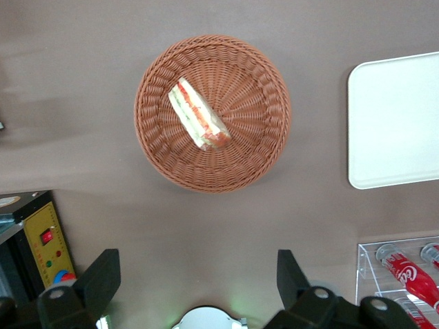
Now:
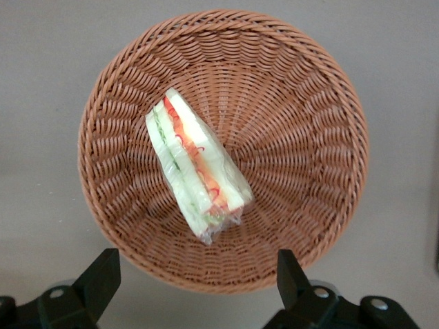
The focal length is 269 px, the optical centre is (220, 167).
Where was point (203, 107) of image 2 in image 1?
[200, 87]
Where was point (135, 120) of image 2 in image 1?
[162, 96]
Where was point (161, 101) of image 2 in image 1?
[176, 85]
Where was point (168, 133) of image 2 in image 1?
[181, 101]
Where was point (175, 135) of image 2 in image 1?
[185, 102]
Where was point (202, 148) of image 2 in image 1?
[199, 107]
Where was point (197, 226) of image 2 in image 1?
[198, 142]
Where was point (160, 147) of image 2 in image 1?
[178, 109]
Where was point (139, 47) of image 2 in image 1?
[164, 56]
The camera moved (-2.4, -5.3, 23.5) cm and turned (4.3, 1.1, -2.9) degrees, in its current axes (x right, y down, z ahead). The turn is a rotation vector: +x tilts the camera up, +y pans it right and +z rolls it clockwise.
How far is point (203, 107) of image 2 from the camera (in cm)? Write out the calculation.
Match in image 1: (200, 87)
Lens distortion: small
Corrected for the turn = (200, 87) rotated by (-4.3, -1.1, 2.9) degrees = (199, 107)
Disparity in x = 199 − 203 = -4 px, too small to triangulate
Estimated depth ≈ 29.4 cm
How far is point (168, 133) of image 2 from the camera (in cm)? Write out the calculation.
Match in image 1: (181, 101)
Lens distortion: small
Corrected for the turn = (181, 101) rotated by (-4.3, -1.1, 2.9) degrees = (179, 120)
Disparity in y = 120 − 133 = -13 px
Pixels from centre = 120 − 167 = -47 px
Depth = (focal length × move down − pixels from centre × move ahead) ÷ disparity = (269 × (-5.3) − (-47) × 23.5) ÷ (-13) = (-1425.7 − (-1104.5)) ÷ (-13) = -321.2 ÷ (-13) = 24.7 cm
